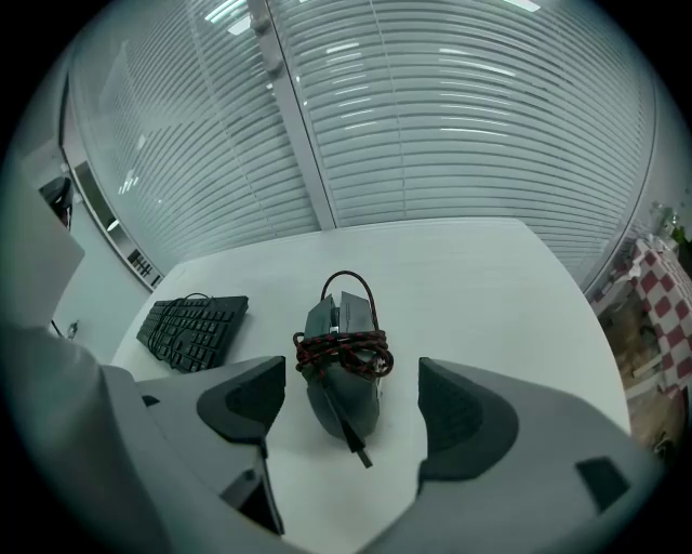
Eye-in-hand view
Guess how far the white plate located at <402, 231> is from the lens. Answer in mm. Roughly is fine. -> I don't see a white plate.
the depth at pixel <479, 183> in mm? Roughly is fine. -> 270 mm.
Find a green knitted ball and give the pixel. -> I'd need a view that shows the green knitted ball, and this one doesn't.
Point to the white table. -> <486, 281>
